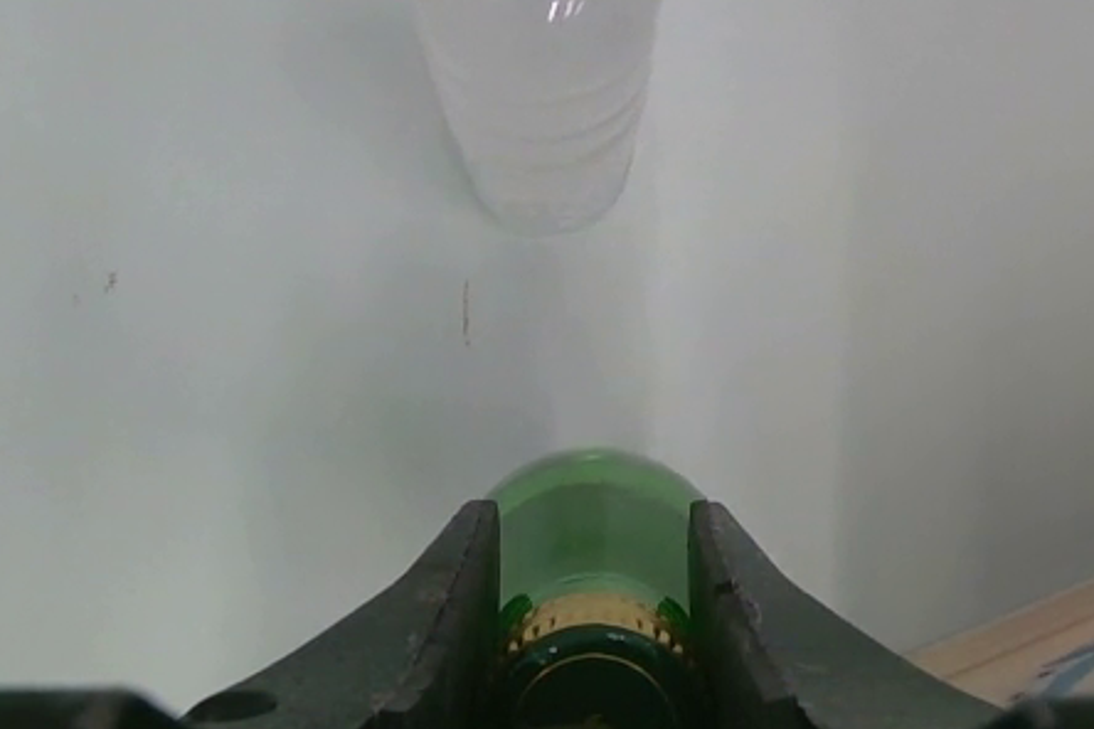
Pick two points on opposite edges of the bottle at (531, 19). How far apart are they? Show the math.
True size ≈ 5.8 cm
Edge pixels: (417, 19), (656, 19)
Size in pixels = 656 - 417 = 239 px
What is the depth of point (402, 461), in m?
0.374
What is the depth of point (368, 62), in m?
0.380
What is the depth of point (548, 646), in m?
0.103
